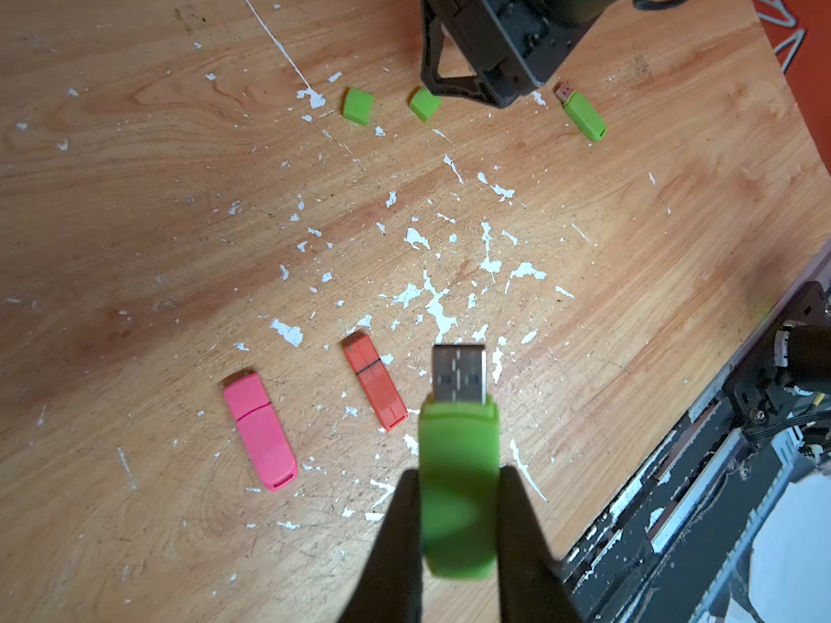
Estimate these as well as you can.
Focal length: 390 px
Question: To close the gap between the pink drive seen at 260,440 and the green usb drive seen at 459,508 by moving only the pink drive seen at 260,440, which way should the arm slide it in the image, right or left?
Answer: right

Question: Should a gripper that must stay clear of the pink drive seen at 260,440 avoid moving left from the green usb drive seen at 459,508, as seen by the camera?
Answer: yes

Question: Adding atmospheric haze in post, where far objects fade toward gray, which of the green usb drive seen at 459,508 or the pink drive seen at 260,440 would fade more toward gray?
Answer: the pink drive

